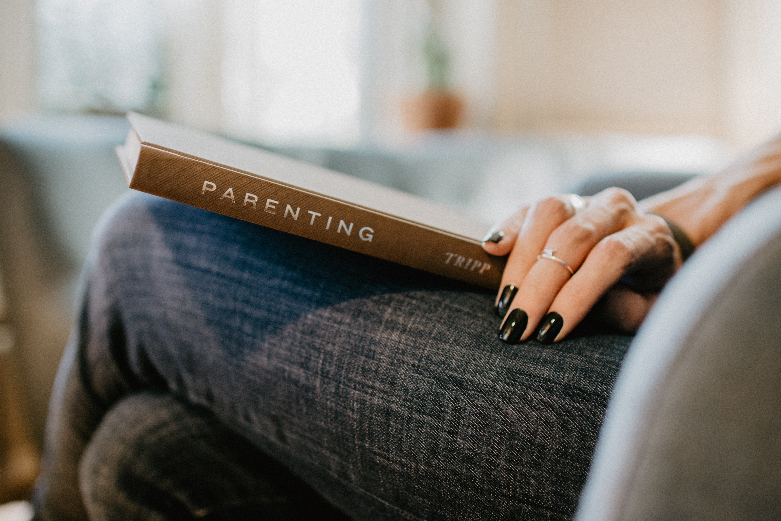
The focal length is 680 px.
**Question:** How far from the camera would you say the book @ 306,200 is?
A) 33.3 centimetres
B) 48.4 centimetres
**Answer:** A

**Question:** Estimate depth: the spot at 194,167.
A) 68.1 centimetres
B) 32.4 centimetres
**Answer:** B

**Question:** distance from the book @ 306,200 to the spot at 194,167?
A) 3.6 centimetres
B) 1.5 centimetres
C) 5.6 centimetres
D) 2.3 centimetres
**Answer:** C

